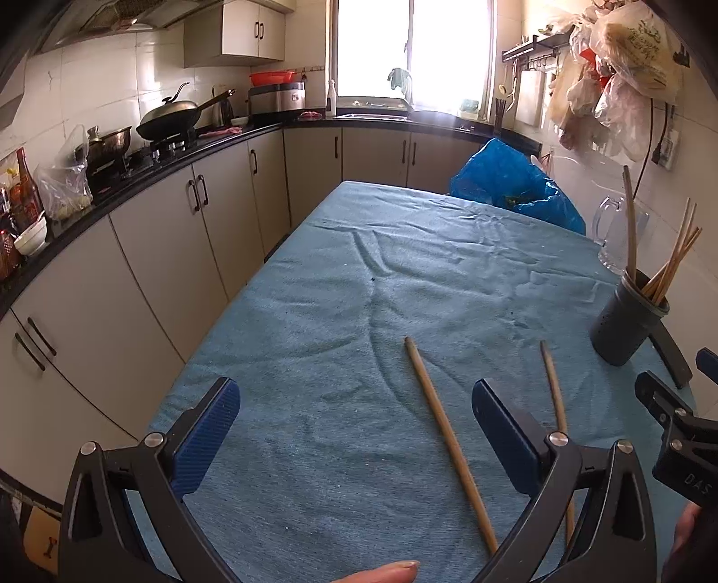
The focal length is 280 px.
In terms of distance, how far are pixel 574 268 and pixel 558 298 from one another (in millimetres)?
129

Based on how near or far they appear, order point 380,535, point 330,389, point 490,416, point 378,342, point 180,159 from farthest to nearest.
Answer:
point 180,159 > point 378,342 > point 330,389 > point 380,535 > point 490,416

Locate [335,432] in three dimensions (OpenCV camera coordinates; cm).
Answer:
(-1.5, 9.6, 18.4)

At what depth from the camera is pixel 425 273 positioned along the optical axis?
332mm

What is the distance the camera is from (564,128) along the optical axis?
0.677 metres

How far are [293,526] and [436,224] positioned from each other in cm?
44.8

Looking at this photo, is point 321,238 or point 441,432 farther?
point 321,238

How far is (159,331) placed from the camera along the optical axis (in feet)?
2.616

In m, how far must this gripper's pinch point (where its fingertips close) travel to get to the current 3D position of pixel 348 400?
0.087

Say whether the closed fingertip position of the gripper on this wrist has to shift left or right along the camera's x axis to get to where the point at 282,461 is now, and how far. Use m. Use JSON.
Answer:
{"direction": "left", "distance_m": 0.051}

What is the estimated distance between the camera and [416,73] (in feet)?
4.648

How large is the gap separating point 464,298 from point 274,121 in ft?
5.076

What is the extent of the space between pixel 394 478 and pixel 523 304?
256mm

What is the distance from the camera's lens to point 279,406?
197 millimetres

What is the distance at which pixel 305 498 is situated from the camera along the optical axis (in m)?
0.144

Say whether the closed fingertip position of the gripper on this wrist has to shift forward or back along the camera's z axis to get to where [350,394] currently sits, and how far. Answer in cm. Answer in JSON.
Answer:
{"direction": "forward", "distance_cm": 7.9}

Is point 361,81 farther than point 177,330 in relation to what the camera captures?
Yes

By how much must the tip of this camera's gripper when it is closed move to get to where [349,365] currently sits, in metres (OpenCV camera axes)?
(-0.006, 0.020, 0.100)

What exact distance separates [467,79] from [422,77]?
1.079 feet

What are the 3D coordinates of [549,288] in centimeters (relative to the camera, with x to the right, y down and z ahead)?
(27.7, -1.7, 32.5)

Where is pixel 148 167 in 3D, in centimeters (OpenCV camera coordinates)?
(-74.1, -47.3, 68.5)

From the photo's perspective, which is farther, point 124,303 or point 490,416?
point 124,303

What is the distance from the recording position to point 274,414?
191 millimetres

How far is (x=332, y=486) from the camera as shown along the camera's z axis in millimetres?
153

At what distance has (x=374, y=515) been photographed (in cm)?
13.8

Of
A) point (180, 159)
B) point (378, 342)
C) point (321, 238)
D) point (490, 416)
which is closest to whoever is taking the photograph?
point (490, 416)

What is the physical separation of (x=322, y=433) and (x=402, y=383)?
77 millimetres
